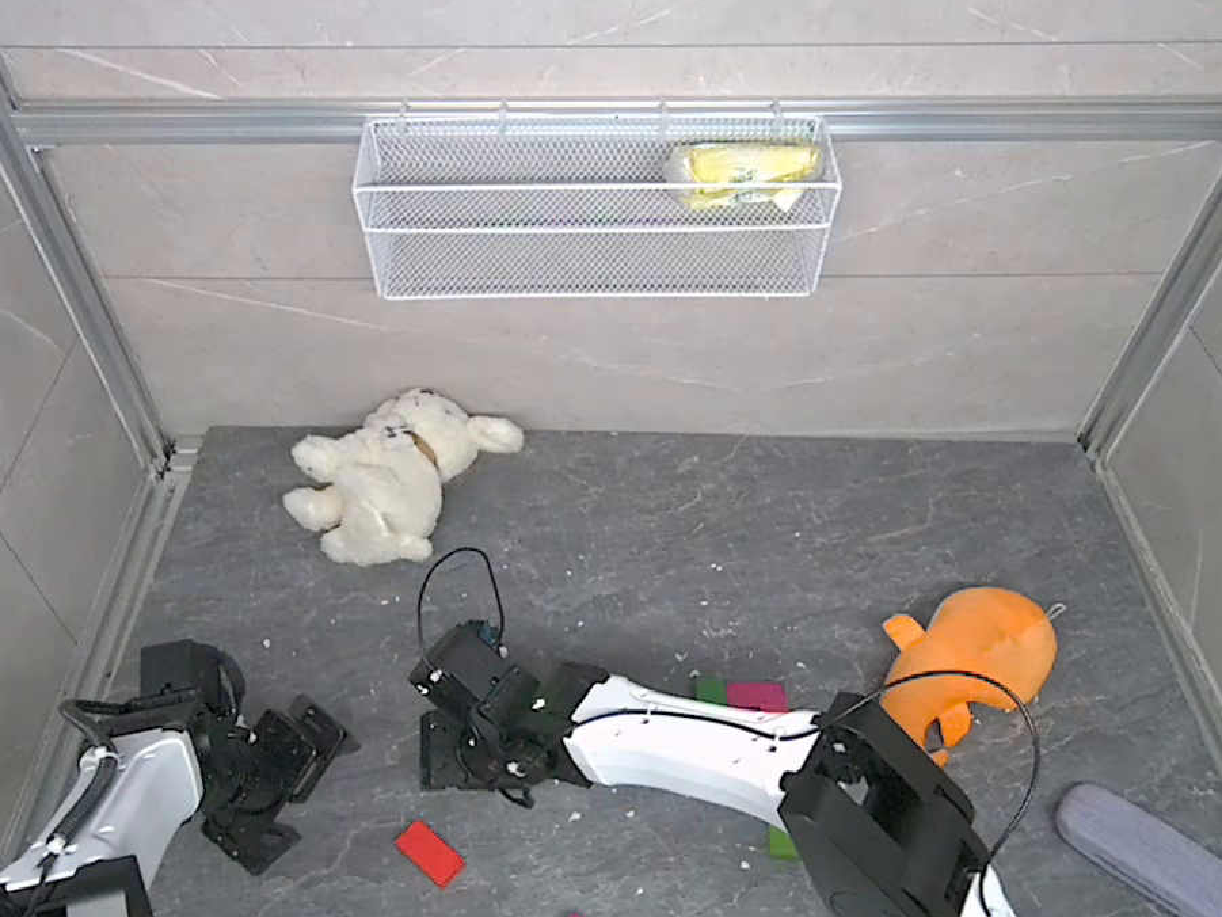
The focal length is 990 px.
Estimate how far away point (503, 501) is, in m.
1.179
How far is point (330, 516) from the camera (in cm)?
110.6
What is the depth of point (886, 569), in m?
1.113
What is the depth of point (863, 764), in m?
0.615
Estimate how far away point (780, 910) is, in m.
0.870
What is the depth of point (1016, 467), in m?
1.215
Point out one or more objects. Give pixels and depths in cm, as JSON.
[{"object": "red rectangular block", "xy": [441, 862], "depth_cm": 89.6}, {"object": "white wire mesh basket", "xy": [548, 190], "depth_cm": 87.7}, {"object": "white plush dog", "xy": [373, 494], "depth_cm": 104.6}, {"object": "yellow sponge in basket", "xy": [728, 174], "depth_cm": 86.4}, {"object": "purple glasses case", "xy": [1125, 837], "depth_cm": 87.6}]
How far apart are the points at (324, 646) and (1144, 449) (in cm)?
100.5
